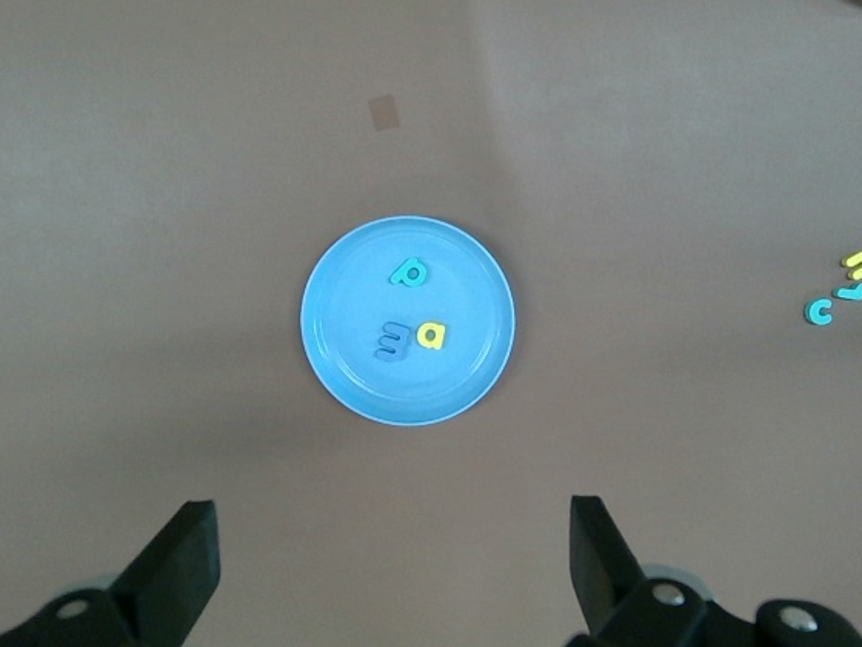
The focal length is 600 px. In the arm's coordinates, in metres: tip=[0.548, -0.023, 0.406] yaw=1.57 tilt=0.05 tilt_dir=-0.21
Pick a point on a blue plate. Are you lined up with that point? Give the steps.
Blue plate: pixel (407, 319)
Spot straight below the gripper: (428, 289)
Error right in the picture ≈ -0.021 m
Error up in the picture ≈ -0.028 m
Picture right, in the arm's axes = (cos(yaw), sin(yaw)) = (cos(1.57), sin(1.57)) = (0.001, 1.000)
Picture up, in the arm's axes = (-sin(yaw), cos(yaw)) = (-1.000, 0.001)
Move = error right · picture right + error up · picture up = -0.021 · (0.001, 1.000) + (-0.028) · (-1.000, 0.001) = (0.028, -0.021) m
Target = tip + move = (0.548, -0.023) + (0.028, -0.021) = (0.576, -0.044) m
Distance to move = √(0.028² + (-0.021)²) = 0.035 m
Lined up (within 0.02 m)? 0.035 ≥ 0.02, so no
